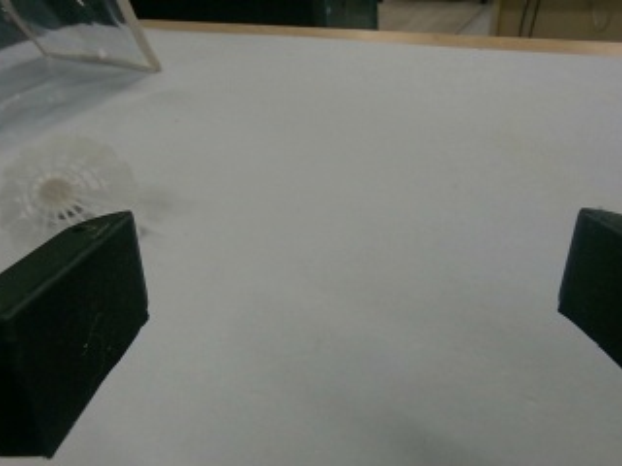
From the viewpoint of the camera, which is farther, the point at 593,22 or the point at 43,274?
the point at 593,22

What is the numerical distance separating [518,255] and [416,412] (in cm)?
8.9

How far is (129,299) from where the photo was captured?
0.271ft

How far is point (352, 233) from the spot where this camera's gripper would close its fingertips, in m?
0.10

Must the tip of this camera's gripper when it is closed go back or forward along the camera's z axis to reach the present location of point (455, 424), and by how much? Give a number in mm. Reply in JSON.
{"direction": "forward", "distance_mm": 24}

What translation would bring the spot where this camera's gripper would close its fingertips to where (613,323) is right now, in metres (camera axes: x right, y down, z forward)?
(0.046, 0.009, -0.034)

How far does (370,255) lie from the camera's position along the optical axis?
7.80 inches

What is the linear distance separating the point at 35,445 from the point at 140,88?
1.304 feet

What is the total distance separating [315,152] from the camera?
274 mm

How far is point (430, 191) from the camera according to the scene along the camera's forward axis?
22.8 centimetres

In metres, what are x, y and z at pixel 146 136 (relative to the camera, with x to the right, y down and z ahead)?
(-0.124, -0.073, 0.321)

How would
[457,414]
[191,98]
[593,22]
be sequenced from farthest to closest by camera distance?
[593,22]
[191,98]
[457,414]

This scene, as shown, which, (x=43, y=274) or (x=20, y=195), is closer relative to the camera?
(x=43, y=274)

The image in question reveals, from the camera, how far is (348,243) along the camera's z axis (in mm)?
206

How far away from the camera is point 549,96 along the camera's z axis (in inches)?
11.46

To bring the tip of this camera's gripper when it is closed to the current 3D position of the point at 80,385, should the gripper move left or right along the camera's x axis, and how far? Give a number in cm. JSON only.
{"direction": "left", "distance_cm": 4.9}

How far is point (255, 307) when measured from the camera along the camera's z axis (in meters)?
0.18

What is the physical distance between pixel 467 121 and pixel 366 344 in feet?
0.61

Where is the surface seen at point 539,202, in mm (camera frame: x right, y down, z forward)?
(116, -15, 211)

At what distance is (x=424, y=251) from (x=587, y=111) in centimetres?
17.2

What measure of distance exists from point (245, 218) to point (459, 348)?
128 mm

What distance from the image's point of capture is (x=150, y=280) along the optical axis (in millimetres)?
204

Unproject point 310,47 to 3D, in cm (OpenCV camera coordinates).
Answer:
(-0.1, -19.1, 43.3)

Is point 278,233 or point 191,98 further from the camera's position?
point 191,98

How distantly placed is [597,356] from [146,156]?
0.28 m

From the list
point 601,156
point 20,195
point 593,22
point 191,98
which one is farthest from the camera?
point 593,22

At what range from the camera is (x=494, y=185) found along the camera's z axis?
0.738 ft
